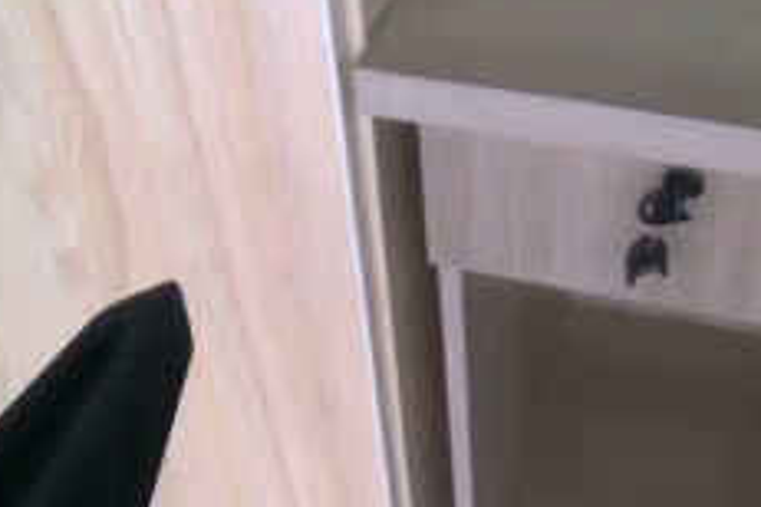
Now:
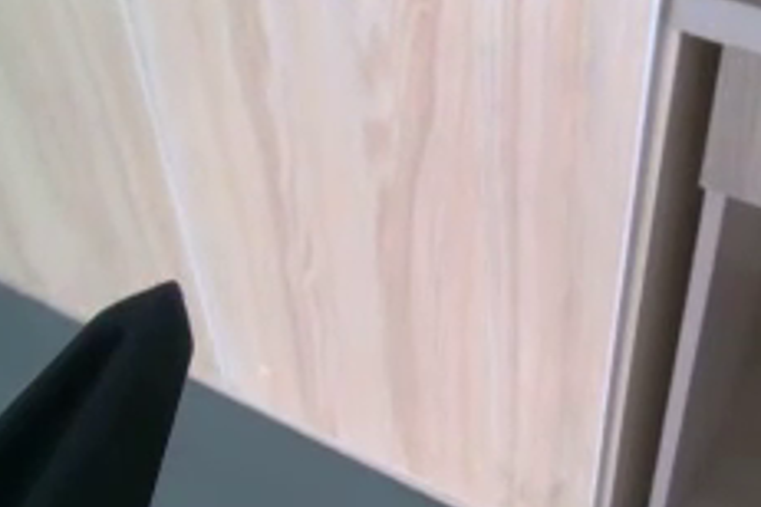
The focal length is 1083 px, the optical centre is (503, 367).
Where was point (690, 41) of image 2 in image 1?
[381, 123]
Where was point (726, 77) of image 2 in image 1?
[429, 154]
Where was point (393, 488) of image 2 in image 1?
out of view
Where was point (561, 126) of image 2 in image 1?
[267, 227]
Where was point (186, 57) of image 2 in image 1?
out of view
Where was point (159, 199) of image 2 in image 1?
out of view
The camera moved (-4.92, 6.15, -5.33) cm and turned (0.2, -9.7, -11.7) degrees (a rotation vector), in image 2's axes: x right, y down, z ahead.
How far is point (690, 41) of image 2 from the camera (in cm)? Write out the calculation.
Same point in image 1: (381, 123)
Lens distortion: small
Corrected for the turn = (381, 123) rotated by (-0.2, 9.7, 11.7) degrees = (615, 126)
Disparity in y = 126 - 41 = 85 px
Pixels from centre = 126 - 367 = -241 px
Depth = (focal length * move down - pixels from centre * move ahead) / disparity = (1083 * 6.15 - (-241) * (-5.33)) / 85 = (6660.45 - 1284.53) / 85 = 5375.92 / 85 = 63.2 cm
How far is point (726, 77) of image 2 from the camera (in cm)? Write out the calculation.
Same point in image 1: (429, 154)
Lens distortion: small
Corrected for the turn = (429, 154) rotated by (-0.2, 9.7, 11.7) degrees = (656, 165)
Disparity in y = 165 - 77 = 88 px
Pixels from centre = 165 - 367 = -202 px
Depth = (focal length * move down - pixels from centre * move ahead) / disparity = (1083 * 6.15 - (-202) * (-5.33)) / 88 = (6660.45 - 1076.66) / 88 = 5583.79 / 88 = 63.5 cm
